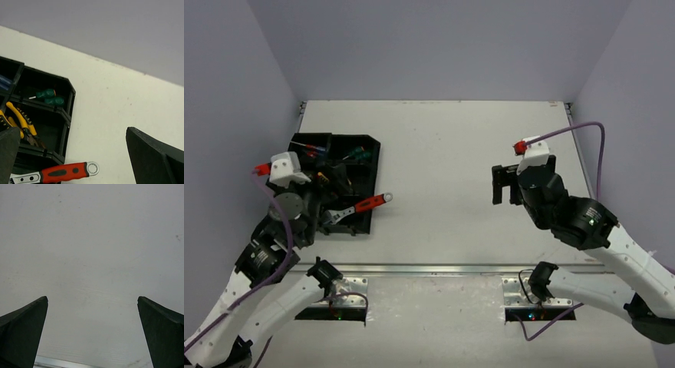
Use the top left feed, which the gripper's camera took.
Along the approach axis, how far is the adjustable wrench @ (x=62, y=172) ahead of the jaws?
2.3 inches
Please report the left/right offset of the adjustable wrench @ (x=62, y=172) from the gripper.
left 1.2 inches
